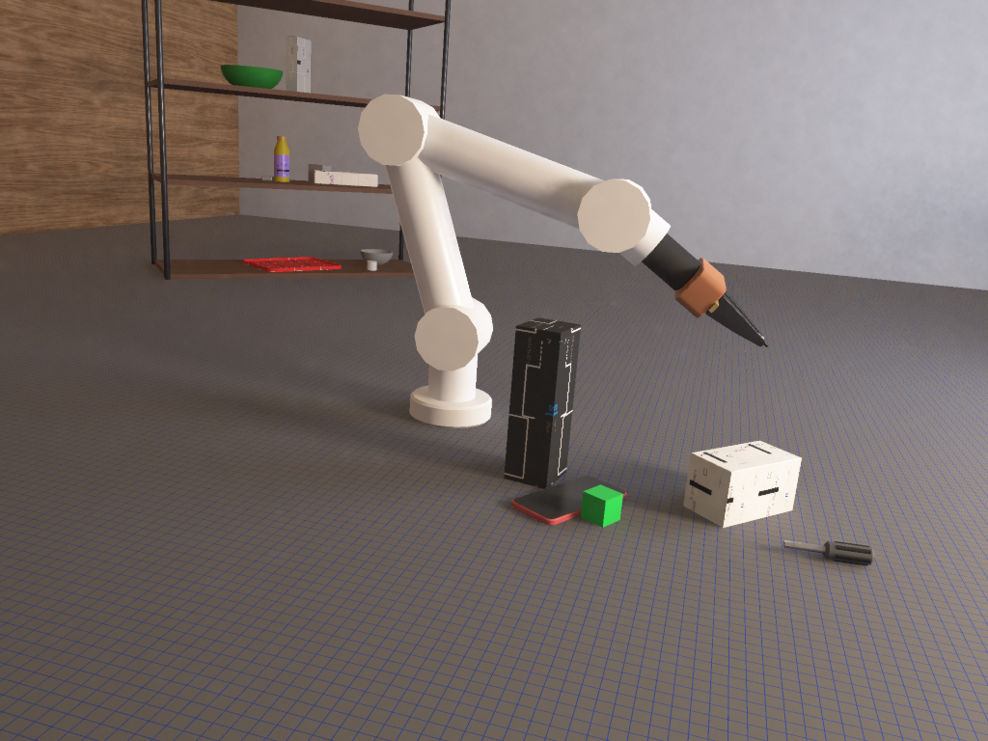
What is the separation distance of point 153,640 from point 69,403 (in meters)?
0.69

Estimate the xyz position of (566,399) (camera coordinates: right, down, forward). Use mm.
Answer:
(96, 39, 1061)

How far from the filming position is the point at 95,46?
327.2 centimetres

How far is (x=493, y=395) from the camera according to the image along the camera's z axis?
1448 mm

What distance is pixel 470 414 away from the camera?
125.8 centimetres

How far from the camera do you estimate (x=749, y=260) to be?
12.217 ft

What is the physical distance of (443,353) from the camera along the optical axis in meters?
1.24

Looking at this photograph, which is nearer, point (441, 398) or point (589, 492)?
point (589, 492)

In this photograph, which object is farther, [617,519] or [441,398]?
[441,398]

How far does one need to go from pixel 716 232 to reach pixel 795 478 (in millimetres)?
2889

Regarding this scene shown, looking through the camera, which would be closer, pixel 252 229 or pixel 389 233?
pixel 252 229

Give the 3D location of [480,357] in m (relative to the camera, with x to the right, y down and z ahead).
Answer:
(-0.028, -0.028, 1.707)

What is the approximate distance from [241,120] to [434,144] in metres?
3.48

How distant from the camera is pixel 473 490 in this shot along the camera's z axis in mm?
1033

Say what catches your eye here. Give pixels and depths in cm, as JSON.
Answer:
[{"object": "box", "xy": [541, 401], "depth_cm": 102.9}, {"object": "screwdriver", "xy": [837, 551], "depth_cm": 90.4}]

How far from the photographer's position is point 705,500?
997mm

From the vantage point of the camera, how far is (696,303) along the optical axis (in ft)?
3.75

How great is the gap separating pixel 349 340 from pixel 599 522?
0.96 m
